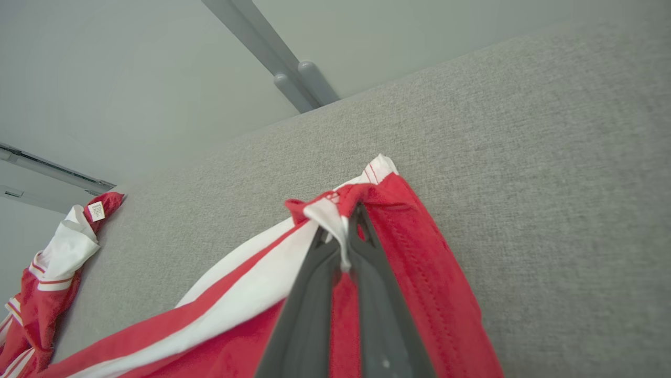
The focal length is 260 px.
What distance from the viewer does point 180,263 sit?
24.4 centimetres

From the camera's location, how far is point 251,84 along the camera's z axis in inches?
23.58

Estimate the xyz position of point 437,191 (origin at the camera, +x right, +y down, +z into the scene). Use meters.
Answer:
(0.065, 0.001, 0.162)

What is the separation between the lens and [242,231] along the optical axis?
225 mm

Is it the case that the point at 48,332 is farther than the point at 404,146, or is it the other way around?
the point at 48,332

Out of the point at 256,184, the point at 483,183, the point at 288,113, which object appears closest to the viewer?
the point at 483,183

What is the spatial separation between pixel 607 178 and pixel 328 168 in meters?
0.17

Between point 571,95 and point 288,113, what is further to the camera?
point 288,113

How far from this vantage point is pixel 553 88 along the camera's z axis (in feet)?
0.53

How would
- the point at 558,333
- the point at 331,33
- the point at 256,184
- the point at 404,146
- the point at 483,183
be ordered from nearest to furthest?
1. the point at 558,333
2. the point at 483,183
3. the point at 404,146
4. the point at 256,184
5. the point at 331,33

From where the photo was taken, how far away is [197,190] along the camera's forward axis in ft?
0.98

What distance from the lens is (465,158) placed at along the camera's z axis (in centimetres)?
16.4

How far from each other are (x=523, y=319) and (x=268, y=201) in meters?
0.19

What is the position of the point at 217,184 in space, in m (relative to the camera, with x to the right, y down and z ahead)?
(-0.128, -0.005, 0.283)

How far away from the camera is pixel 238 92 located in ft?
2.05

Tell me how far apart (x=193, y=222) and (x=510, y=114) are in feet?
0.96

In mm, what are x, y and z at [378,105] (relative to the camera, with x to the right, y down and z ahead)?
(40, -75, 229)

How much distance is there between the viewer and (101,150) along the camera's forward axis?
0.88m

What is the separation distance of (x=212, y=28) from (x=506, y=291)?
0.60m

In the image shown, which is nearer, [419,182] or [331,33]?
[419,182]

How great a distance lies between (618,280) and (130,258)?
40.9 centimetres

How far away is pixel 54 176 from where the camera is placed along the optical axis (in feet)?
3.02

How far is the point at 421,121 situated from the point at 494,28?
15.75 inches
